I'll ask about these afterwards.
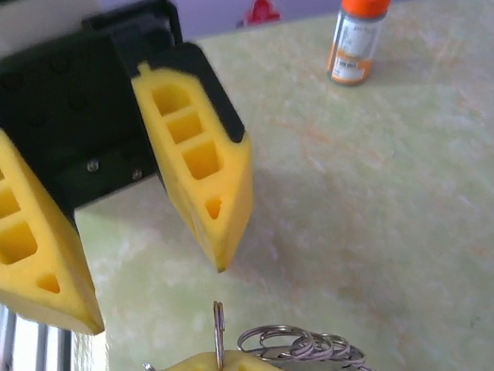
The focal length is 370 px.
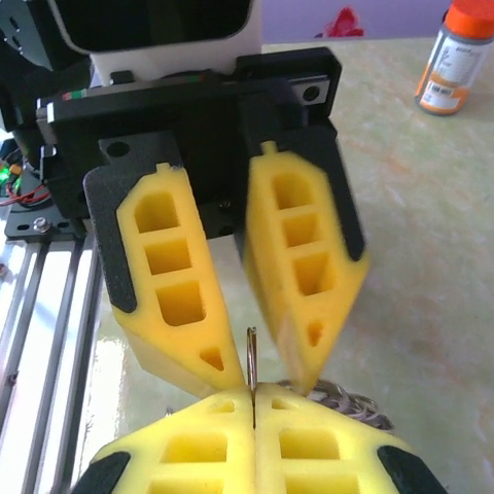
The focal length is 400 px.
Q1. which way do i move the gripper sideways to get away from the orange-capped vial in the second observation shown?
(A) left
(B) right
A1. (A)

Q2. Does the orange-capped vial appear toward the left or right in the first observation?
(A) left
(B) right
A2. (B)

